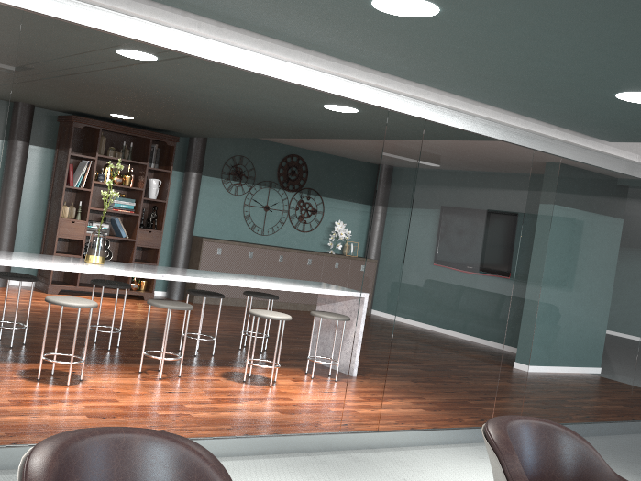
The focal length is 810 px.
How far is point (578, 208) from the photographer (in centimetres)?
559

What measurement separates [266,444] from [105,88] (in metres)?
3.57

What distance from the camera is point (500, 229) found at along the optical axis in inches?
201

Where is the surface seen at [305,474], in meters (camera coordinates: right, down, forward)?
(-0.07, 1.13, 3.95)

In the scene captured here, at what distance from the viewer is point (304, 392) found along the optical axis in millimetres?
5844

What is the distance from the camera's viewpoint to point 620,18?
2.77m

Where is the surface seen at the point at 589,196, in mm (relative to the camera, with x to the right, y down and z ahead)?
(1827, -298, 5649)

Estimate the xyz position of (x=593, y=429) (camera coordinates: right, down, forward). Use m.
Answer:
(1.95, 1.35, 5.95)

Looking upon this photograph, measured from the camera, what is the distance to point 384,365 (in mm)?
4647

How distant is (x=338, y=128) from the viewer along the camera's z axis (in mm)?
6874

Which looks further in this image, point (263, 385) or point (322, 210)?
point (322, 210)

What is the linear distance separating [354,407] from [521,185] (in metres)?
1.79

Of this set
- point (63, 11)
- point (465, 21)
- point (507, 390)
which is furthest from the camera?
point (507, 390)

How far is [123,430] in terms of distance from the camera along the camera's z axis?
1.53 meters

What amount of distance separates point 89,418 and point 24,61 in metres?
2.76

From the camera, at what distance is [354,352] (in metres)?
4.49

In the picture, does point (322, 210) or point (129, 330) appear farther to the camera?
point (322, 210)

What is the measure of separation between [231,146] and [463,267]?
6209 mm

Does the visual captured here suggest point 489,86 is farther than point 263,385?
No

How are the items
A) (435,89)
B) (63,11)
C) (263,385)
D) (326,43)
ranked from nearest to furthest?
(63,11)
(326,43)
(435,89)
(263,385)

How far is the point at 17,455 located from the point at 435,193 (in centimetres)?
264

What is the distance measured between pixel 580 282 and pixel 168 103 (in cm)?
361

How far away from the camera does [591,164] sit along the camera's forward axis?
5596mm
